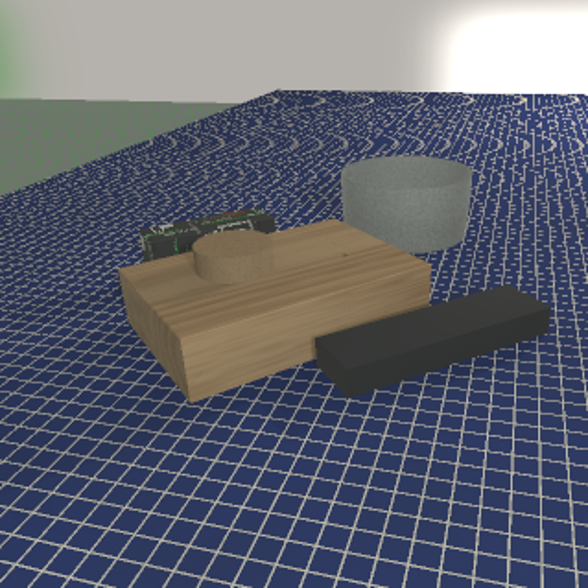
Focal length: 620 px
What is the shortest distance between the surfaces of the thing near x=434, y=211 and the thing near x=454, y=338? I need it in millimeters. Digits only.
76
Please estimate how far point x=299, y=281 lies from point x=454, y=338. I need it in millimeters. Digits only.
67
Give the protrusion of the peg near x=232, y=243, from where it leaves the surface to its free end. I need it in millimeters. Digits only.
11
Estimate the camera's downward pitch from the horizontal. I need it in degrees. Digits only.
25
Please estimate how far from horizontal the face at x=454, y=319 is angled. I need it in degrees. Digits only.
0
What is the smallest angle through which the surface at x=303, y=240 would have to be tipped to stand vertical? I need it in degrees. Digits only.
90
